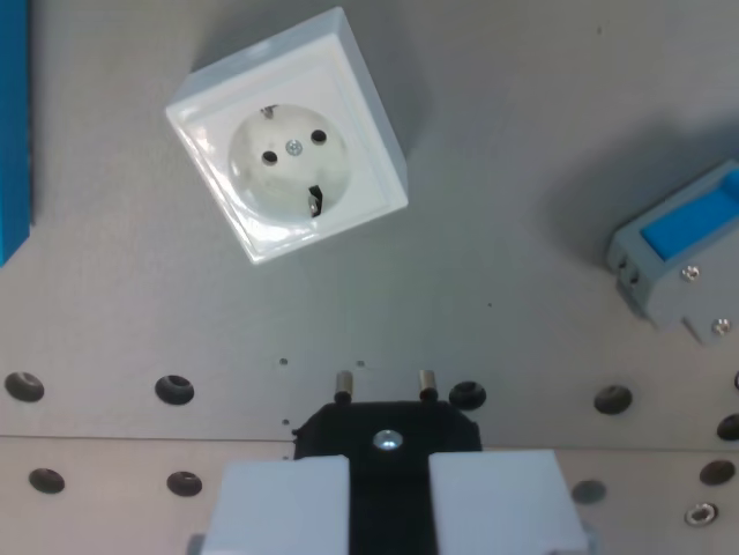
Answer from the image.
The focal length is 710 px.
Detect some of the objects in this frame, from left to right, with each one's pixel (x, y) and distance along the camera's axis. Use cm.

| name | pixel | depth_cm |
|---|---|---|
| blue plastic part | [15, 207] | 27.0 |
| white power socket | [290, 133] | 24.0 |
| blue plastic part | [671, 235] | 27.6 |

